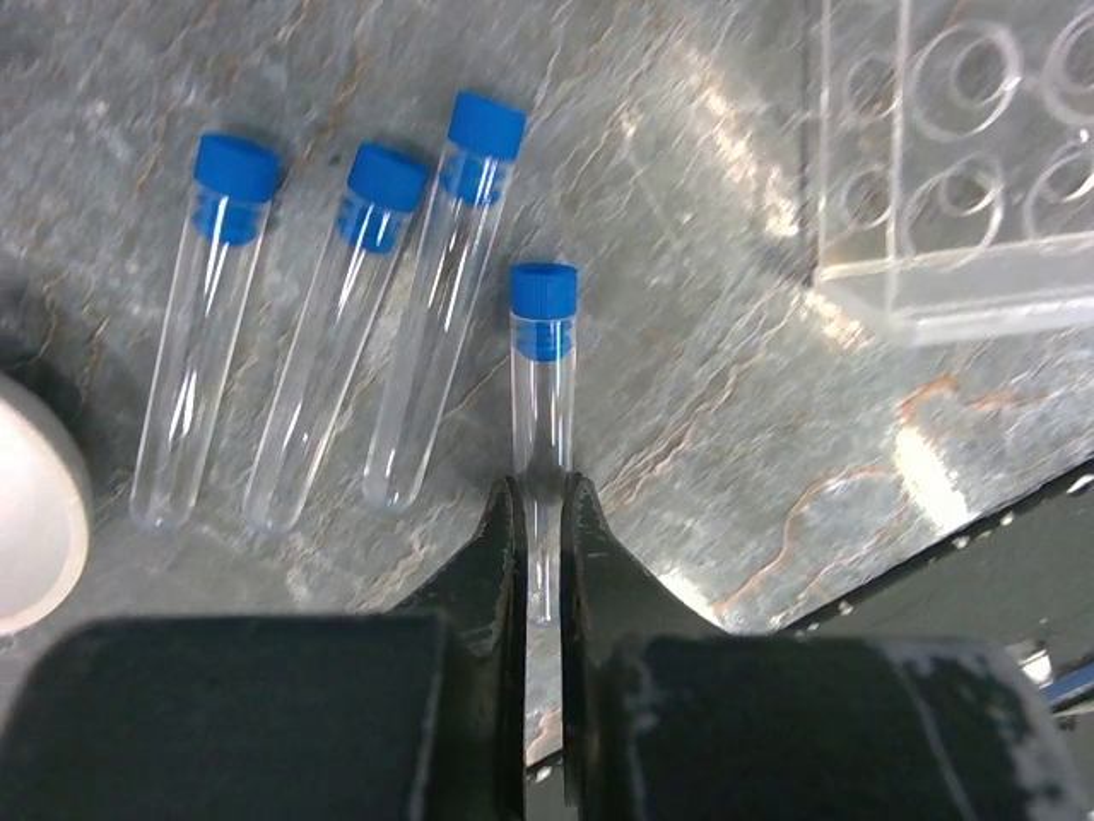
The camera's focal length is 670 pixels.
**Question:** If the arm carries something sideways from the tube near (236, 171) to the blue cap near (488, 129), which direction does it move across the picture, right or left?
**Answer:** Right.

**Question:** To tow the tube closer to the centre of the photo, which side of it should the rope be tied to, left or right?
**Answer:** Right.

